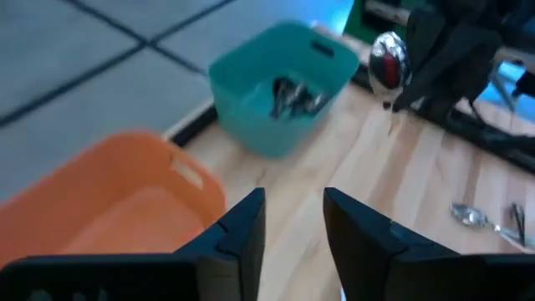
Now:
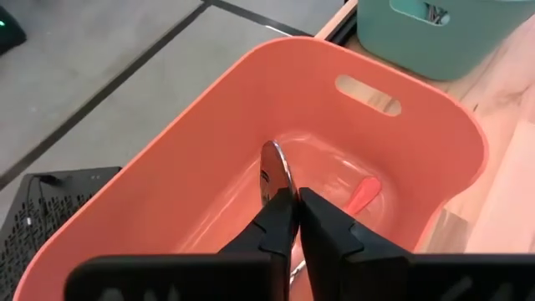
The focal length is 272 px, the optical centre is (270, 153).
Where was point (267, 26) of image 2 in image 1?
[198, 75]
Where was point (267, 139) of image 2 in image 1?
[125, 193]
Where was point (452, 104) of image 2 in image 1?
[219, 185]
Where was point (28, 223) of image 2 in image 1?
out of view
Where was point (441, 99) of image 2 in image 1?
[215, 181]
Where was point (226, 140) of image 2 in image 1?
[85, 193]
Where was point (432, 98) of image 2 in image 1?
[212, 180]
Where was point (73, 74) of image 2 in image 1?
out of view
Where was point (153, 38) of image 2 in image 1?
[81, 68]
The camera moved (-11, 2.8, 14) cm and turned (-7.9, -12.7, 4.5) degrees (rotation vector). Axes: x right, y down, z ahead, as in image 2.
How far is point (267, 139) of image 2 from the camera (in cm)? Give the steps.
Same point in image 1: (125, 193)
Lens distortion: small
Corrected for the turn = (125, 193) rotated by (7.9, 12.7, -4.5) degrees = (198, 161)
Parallax in x = 198 - 267 = -69 px
Pixels from centre = 198 - 270 = -72 px
Depth = (focal length × move right - pixels from centre × move ahead) / parallax = (272 × (-11) - (-72) × 14) / (-69) = (-2992 - (-1008)) / (-69) = -1984 / (-69) = 28.8 cm
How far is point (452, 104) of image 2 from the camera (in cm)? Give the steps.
Same point in image 1: (219, 185)
Lens distortion: small
Corrected for the turn = (219, 185) rotated by (7.9, 12.7, -4.5) degrees = (281, 148)
Parallax in x = 281 - 452 = -171 px
Pixels from centre = 281 - 270 = 11 px
Depth = (focal length × move right - pixels from centre × move ahead) / parallax = (272 × (-11) - 11 × 14) / (-171) = (-2992 - 154) / (-171) = -3146 / (-171) = 18.4 cm
